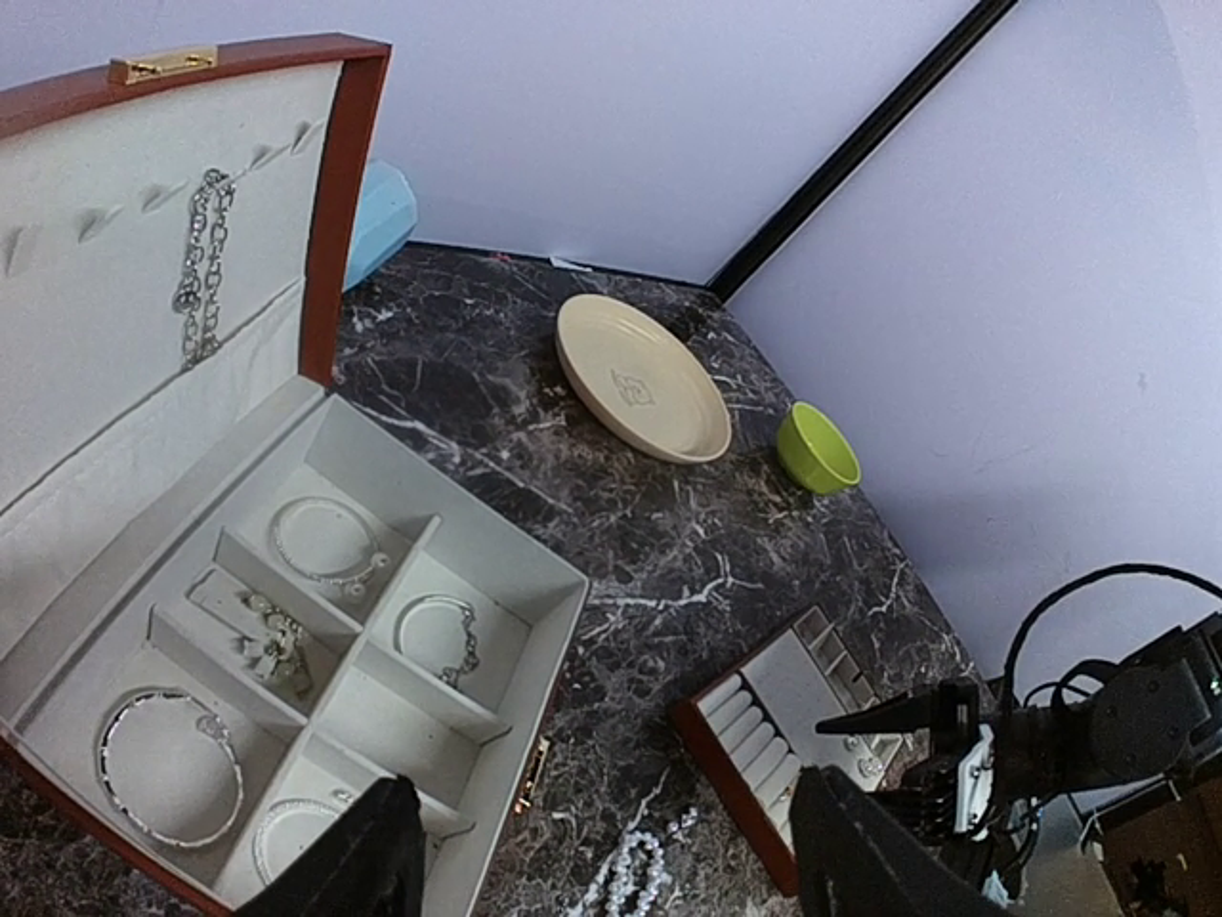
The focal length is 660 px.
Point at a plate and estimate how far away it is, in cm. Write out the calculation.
Location: (642, 383)
Edge pixels: (563, 305), (716, 457)
Size in pixels = sqrt((716 - 563)^2 + (457 - 305)^2) = 216 px
True size ≈ 19.5 cm
Distance = focal length * true size / size in pixels = 660 * 19.5 / 216 = 59.6 cm
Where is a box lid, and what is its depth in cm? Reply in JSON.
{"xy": [107, 415], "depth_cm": 17.6}
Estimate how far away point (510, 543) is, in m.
0.335
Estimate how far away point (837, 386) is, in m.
0.908
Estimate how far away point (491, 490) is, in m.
0.426
